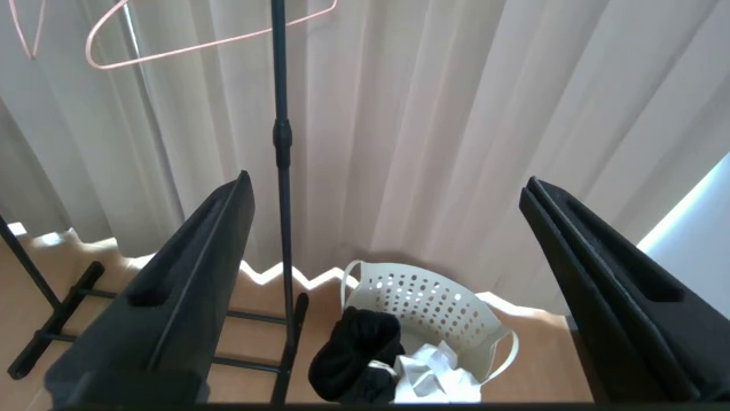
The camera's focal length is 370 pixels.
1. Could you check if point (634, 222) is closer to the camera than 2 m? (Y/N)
Y
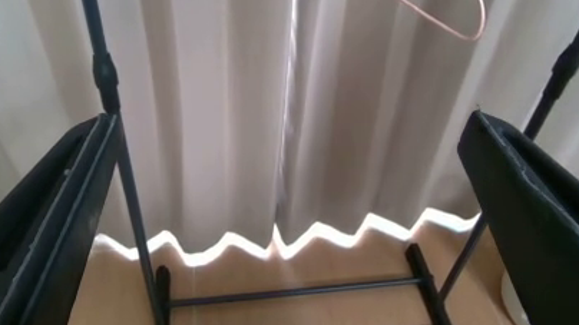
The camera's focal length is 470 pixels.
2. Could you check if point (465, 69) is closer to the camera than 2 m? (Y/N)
Y
